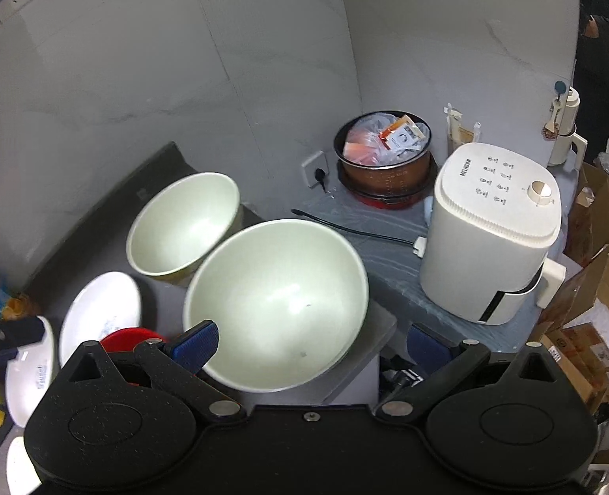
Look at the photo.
Input: For this image, determine the depth of the surface at (243, 182). A rough figure will do.
Output: 667 millimetres
Input: Let me check the distance from the surface at (335, 212) to the surface at (260, 336). A rough figure will do.
Output: 452 millimetres
Input: Along the viewing direction, how far away is the surface at (335, 212)? A rough figure will do.
Output: 662 millimetres
Input: How far is it from the surface at (145, 137) over to the surface at (374, 321)? A rough figure will do.
Output: 482 millimetres
Input: Tell me the distance from the camera to the surface at (145, 137). A rough figure will do.
Output: 447 millimetres
Input: Say the depth of the surface at (167, 388). A rough figure will do.
Output: 61 millimetres
